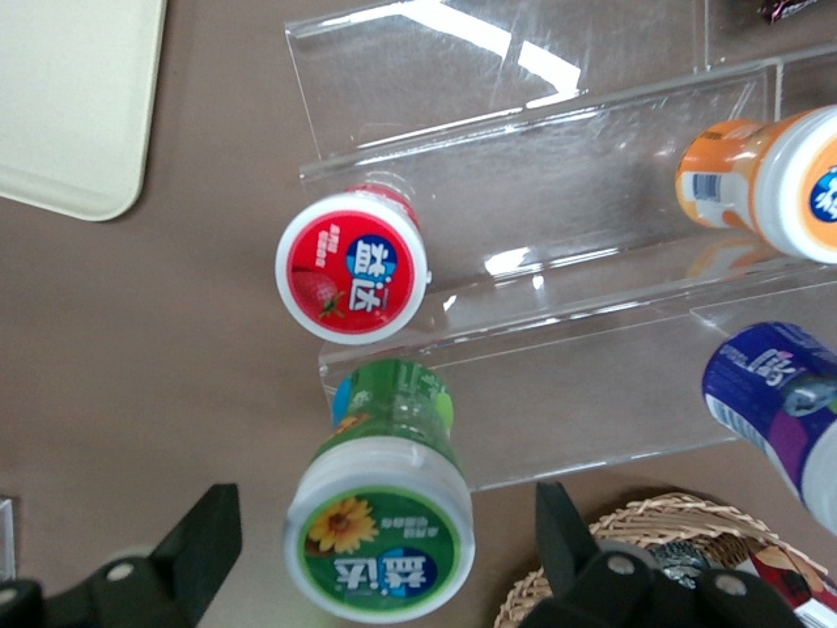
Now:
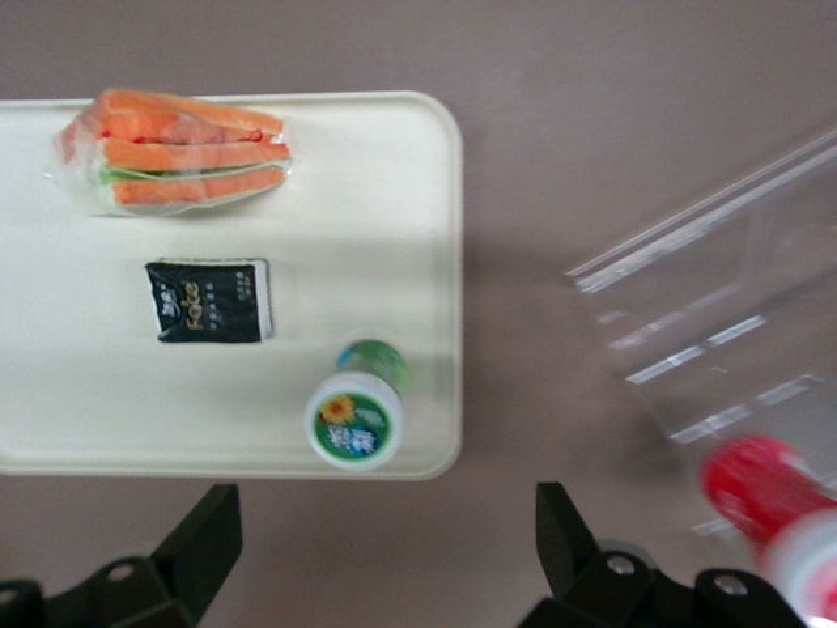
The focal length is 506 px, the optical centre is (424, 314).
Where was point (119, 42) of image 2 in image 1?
out of view
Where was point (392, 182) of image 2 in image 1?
out of view
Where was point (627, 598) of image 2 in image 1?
on the gripper
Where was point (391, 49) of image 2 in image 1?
out of view
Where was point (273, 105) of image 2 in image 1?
out of view
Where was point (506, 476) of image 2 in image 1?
[193, 257]
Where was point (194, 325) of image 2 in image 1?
out of view
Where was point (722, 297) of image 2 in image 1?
[450, 111]
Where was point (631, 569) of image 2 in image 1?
on the gripper
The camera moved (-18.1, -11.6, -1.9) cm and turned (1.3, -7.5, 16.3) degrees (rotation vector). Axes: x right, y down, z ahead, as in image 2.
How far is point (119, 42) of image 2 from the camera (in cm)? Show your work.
Match in image 1: out of view, so can't triangulate
Depth ≈ 31.2 cm
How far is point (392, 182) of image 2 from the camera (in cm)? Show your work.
Match in image 1: out of view, so can't triangulate
Depth ≈ 32.8 cm
